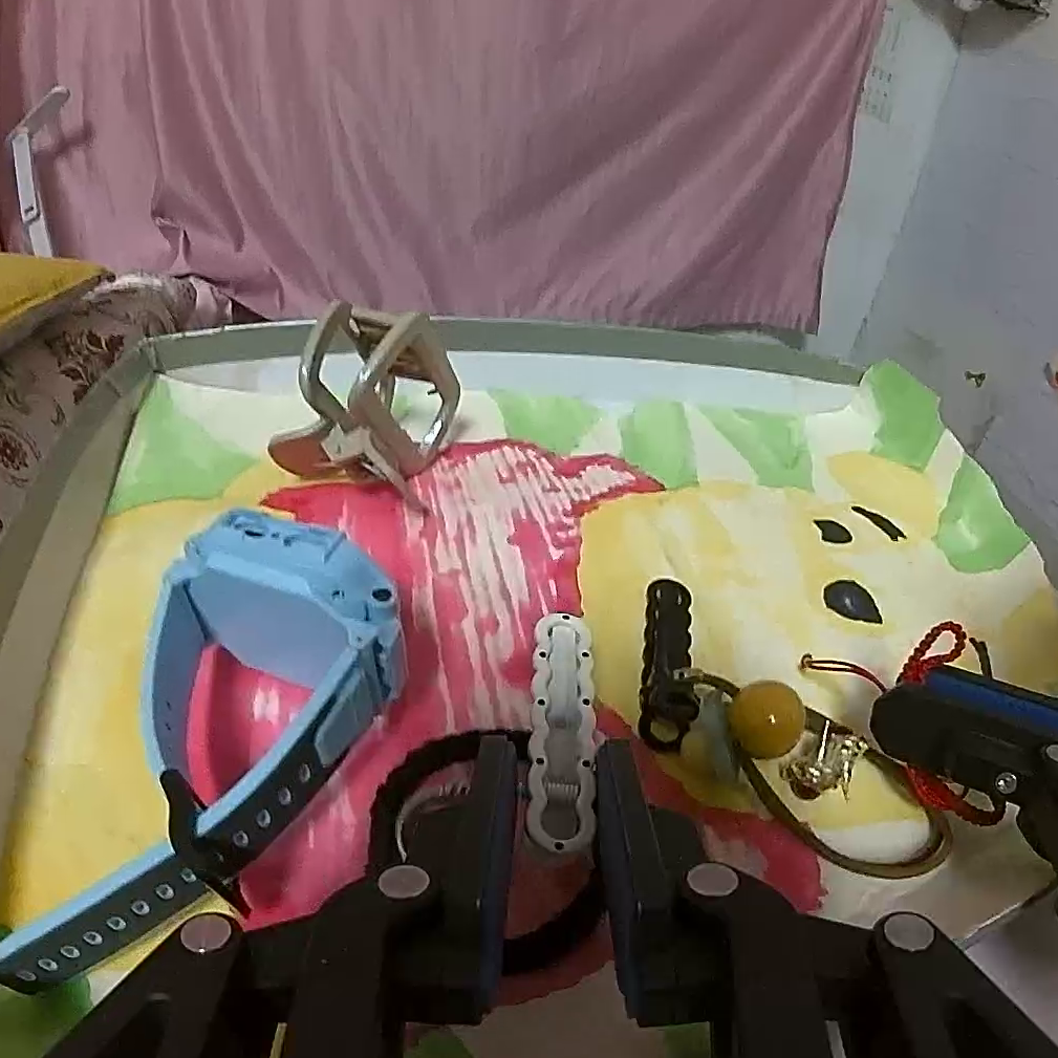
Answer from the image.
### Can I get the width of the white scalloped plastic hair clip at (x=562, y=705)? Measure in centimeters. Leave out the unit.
1.3

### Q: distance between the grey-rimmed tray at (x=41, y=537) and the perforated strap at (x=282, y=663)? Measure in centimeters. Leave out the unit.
8.6

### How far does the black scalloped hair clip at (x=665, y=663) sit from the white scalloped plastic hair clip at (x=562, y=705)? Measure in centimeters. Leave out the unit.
4.2

